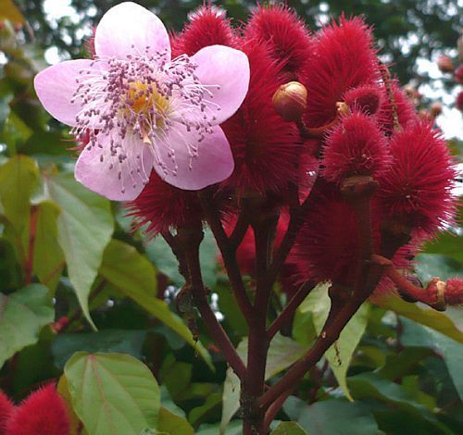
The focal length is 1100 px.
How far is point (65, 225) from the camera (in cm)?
37.3
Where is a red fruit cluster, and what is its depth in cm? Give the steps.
Pixel: (317, 144)
Edges: (189, 22), (419, 242)
Size in the image = √((419 − 189)² + (242 − 22)²) = 318 px
Physical size ≈ 7.7 cm
Distance = focal length × physical size / size in the image = 1100 × 7.7 / 318 = 26.6 cm
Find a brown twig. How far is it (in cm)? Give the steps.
Pixel: (201, 299)
Edges: (181, 229), (242, 379)
Size in the image = √((242 − 181)² + (379 − 229)²) = 162 px
Physical size ≈ 4.1 cm
Distance = focal length × physical size / size in the image = 1100 × 4.1 / 162 = 27.8 cm
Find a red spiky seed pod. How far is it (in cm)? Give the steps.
Pixel: (262, 133)
Edges: (256, 43), (264, 194)
Size in the image = √((264 − 256)² + (194 − 43)²) = 151 px
Physical size ≈ 3.6 cm
Distance = focal length × physical size / size in the image = 1100 × 3.6 / 151 = 26.2 cm
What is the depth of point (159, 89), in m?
0.270
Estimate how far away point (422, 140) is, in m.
0.256
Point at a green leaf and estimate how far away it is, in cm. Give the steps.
Pixel: (81, 231)
Edges: (71, 176), (93, 326)
Size in the image = √((93 − 71)² + (326 − 176)²) = 152 px
Physical size ≈ 5.1 cm
Distance = focal length × physical size / size in the image = 1100 × 5.1 / 152 = 36.9 cm
